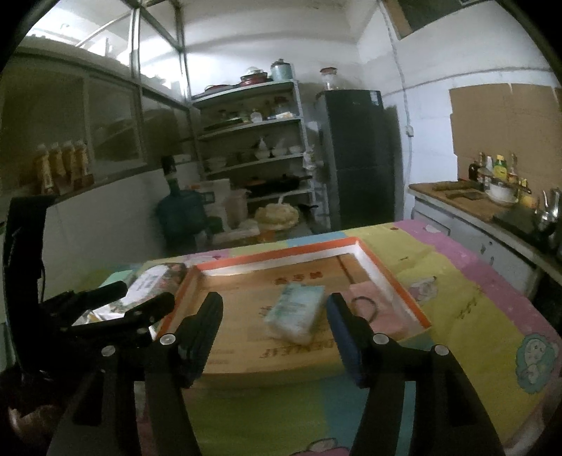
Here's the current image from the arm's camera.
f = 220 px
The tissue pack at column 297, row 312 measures 5.1 cm across.
